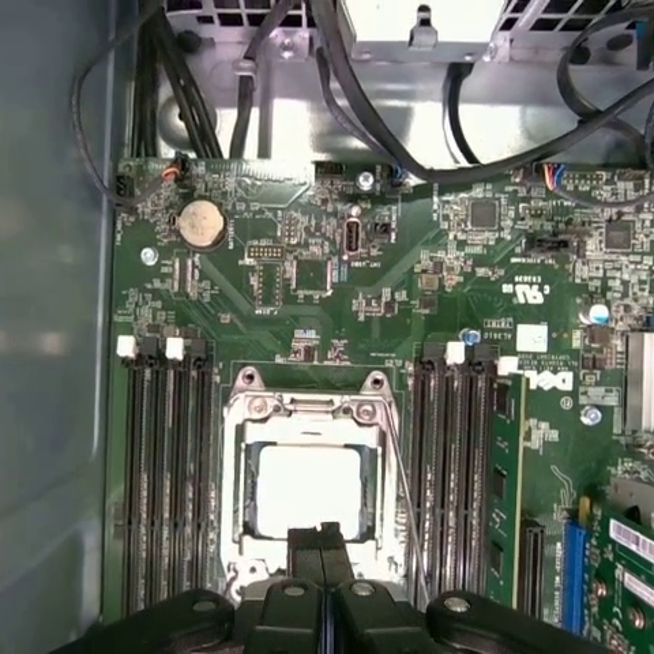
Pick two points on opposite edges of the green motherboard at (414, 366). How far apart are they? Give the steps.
Real span ≈ 17.7 cm
Opposite edges: (413, 595), (416, 186)
Apparent span = √((416 − 413)² + (595 − 186)²) = 409 px
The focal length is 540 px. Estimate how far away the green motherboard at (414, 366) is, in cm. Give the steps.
Depth = focal length × real span ÷ apparent span = 540 × 17.7 ÷ 409 = 23.4 cm
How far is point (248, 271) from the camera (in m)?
0.238
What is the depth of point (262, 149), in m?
0.254
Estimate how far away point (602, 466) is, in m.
0.231
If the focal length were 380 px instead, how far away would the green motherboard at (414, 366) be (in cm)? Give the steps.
Depth = focal length × real span ÷ apparent span = 380 × 17.7 ÷ 409 = 16.4 cm
